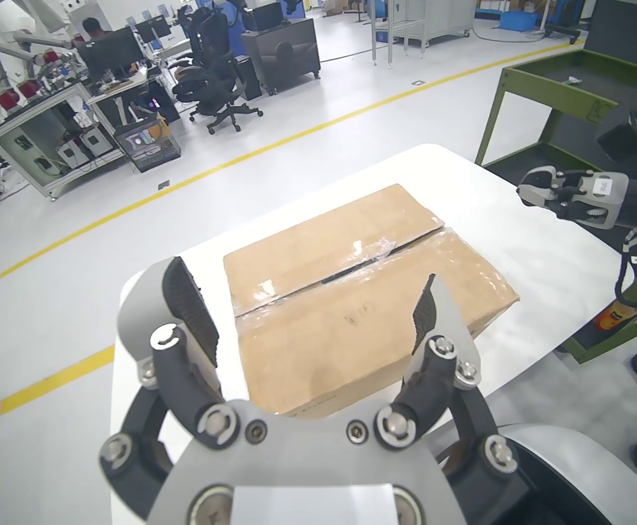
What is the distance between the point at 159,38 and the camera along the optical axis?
3584 mm

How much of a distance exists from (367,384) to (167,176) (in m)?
2.761

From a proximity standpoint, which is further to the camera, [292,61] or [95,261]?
[292,61]

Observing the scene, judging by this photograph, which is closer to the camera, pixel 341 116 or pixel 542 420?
pixel 542 420

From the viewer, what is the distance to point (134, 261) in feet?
5.351

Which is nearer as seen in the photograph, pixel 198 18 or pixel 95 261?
pixel 95 261

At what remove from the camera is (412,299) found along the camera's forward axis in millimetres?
271

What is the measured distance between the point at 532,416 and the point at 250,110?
11.400ft

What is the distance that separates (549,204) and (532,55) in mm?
4303

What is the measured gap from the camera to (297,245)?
0.348 metres

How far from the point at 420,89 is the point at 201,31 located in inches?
90.80

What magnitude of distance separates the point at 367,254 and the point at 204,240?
1.544 meters

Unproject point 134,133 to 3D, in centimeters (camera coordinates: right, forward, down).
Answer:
(-178.9, 230.5, -134.0)

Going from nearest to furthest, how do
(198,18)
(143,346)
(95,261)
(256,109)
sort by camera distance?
(143,346) → (95,261) → (198,18) → (256,109)

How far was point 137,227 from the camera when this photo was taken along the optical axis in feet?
6.168

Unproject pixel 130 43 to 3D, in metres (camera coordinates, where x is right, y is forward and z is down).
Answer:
(-2.000, 2.380, -2.466)

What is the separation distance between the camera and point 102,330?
1.304m

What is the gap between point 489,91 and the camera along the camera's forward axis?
222.9 cm

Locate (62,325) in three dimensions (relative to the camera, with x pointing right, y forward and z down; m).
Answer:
(-1.554, 1.387, 0.378)

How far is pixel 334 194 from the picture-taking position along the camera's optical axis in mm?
660

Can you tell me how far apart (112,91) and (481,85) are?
12.290ft

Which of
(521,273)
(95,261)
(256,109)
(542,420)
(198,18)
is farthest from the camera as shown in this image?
(256,109)

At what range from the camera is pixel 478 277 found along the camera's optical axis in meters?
0.266
